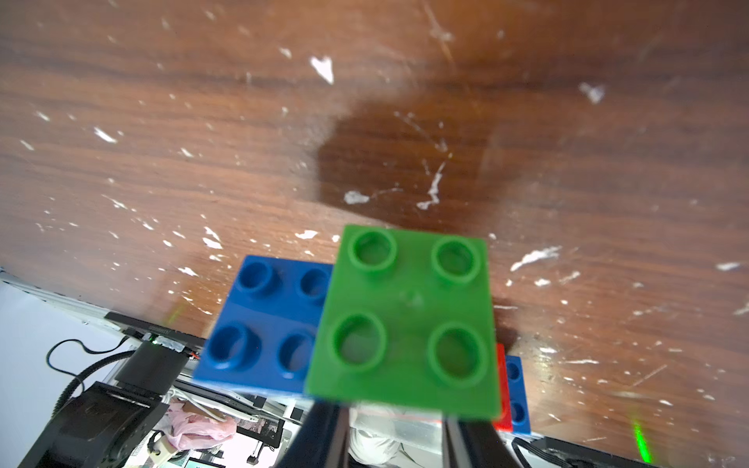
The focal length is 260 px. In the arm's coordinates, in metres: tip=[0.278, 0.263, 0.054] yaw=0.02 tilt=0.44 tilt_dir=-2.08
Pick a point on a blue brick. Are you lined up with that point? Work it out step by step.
Blue brick: pixel (256, 356)
Going straight down, the gripper lands at: (407, 291)
Gap right in the picture ≈ -0.028 m
Gap up in the picture ≈ 0.043 m, ignoring height (the point only appears below the landing spot because of the viewpoint)
Picture right, in the arm's axes = (cos(yaw), sin(yaw)) = (cos(0.02), sin(0.02)) = (1.000, 0.020)
Picture up, in the arm's axes = (-sin(yaw), cos(yaw)) = (-0.020, 1.000)
Move = gap right × picture right + gap up × picture up = -0.028 × (1.000, 0.020) + 0.043 × (-0.020, 1.000) = (-0.029, 0.042) m
Target = tip + move = (0.278, 0.263) + (-0.029, 0.042) = (0.249, 0.305) m
Distance to move = √((-0.029)² + 0.042²) = 0.051 m
Lined up (within 0.02 m)? 0.051 ≥ 0.02, so no
